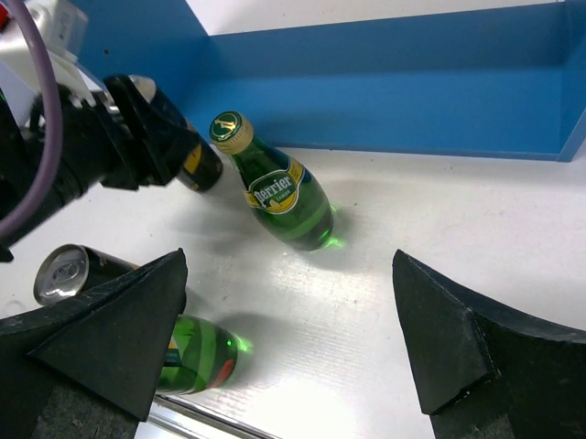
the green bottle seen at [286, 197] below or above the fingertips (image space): Above
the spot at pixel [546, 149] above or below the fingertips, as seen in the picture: Above
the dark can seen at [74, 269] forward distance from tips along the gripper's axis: 7 cm
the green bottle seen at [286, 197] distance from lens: 29 cm
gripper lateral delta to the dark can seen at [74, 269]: Left: 18 cm
